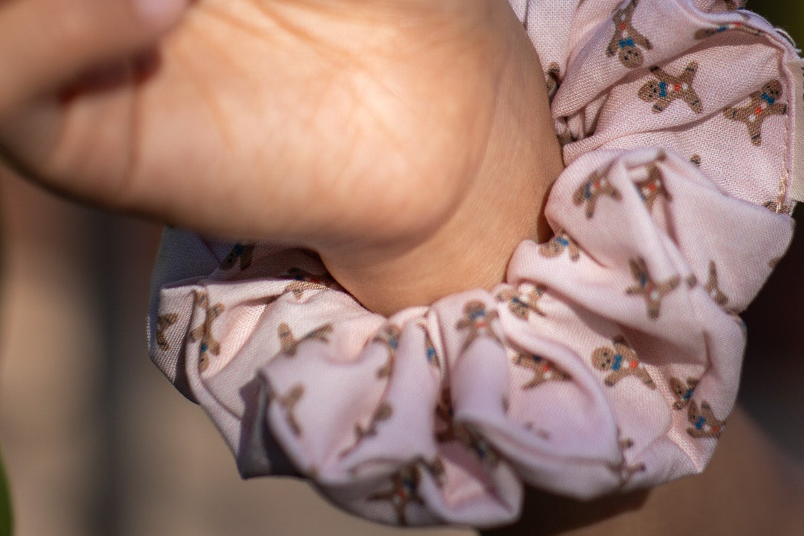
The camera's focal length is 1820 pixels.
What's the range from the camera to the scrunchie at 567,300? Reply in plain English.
The scrunchie at 567,300 lies at roughly 30 centimeters from the camera.
